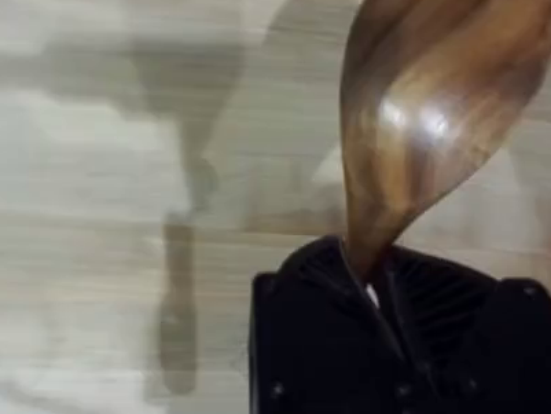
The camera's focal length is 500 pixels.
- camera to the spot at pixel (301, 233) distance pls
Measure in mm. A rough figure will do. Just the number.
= 318
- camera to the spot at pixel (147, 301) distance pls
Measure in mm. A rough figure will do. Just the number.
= 298
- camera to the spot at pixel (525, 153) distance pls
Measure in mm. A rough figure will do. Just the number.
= 354
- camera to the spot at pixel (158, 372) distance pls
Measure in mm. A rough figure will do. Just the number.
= 306
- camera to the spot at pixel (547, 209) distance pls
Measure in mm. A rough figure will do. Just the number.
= 365
